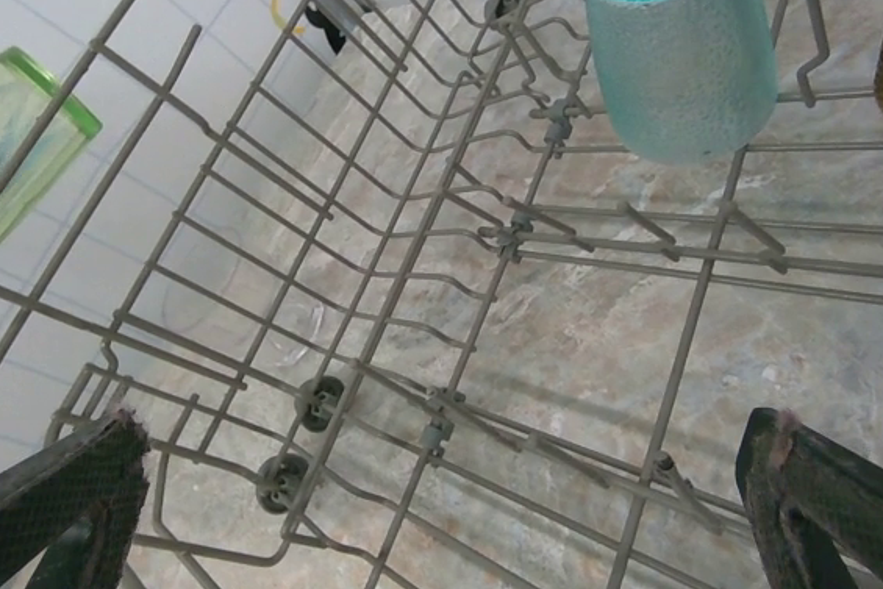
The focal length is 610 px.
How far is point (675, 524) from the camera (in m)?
0.25
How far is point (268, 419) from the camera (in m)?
0.45
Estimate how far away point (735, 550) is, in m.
0.23
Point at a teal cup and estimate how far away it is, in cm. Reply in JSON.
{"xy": [685, 17], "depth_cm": 21.9}
